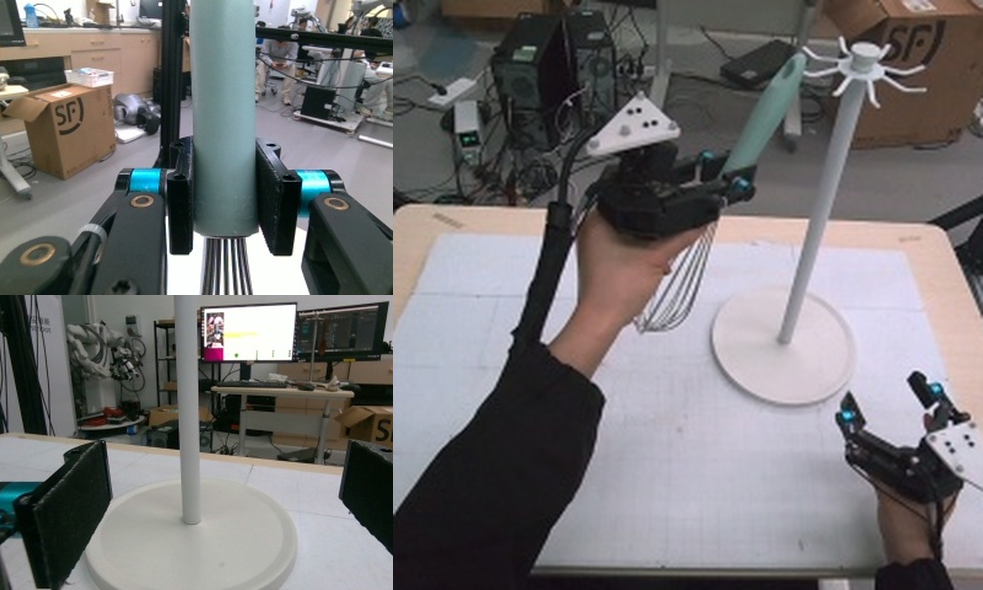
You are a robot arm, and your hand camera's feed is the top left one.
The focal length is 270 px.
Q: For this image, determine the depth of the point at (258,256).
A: Approx. 0.497 meters
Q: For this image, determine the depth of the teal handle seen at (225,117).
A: Approx. 0.079 meters
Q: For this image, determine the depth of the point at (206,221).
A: Approx. 0.087 meters
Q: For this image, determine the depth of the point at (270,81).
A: Approx. 4.467 meters
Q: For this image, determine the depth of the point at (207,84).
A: Approx. 0.080 meters
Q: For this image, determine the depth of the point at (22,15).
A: Approx. 2.268 meters
